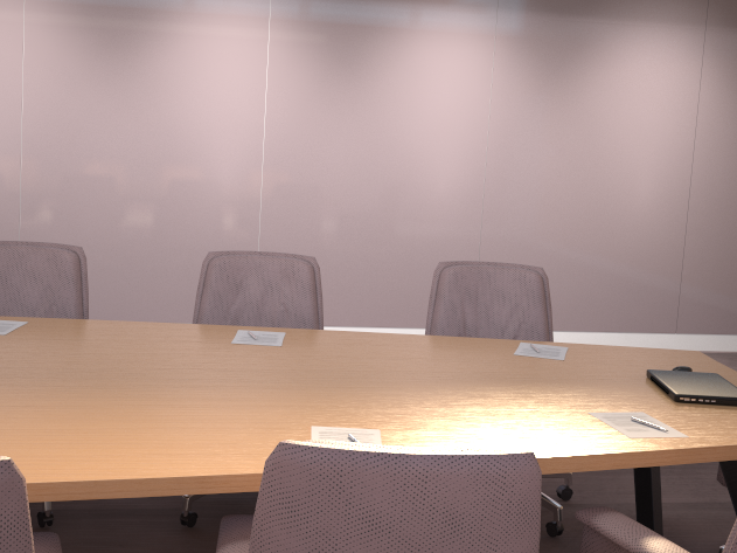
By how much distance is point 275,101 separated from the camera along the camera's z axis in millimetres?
6839

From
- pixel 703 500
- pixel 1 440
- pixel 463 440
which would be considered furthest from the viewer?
pixel 703 500

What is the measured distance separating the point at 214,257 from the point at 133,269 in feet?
8.91

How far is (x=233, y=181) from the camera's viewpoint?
686 centimetres

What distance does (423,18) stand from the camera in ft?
22.9

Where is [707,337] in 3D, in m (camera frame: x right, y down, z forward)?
(2.51, 0.45, 7.79)

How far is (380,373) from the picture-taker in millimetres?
3168

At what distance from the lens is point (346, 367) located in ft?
10.6

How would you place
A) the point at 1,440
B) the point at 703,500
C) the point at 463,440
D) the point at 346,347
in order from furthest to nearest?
1. the point at 703,500
2. the point at 346,347
3. the point at 463,440
4. the point at 1,440

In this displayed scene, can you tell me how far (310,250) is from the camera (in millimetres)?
7042

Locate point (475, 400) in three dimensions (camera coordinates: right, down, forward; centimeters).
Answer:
(30, 35, 292)

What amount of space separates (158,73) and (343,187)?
1.44 meters

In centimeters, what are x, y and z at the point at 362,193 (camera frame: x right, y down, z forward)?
(-4, -57, 706)

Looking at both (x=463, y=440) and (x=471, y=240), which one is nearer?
(x=463, y=440)

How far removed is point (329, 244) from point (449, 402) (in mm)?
4249

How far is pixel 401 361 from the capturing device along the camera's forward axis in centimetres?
335

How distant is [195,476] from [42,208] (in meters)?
4.87

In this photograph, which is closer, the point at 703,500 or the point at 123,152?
the point at 703,500

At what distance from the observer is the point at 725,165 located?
7.61 meters

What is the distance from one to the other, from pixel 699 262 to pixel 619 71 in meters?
1.53

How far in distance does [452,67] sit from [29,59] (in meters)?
2.79

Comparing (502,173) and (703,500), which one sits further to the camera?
(502,173)

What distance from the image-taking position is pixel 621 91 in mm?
7351
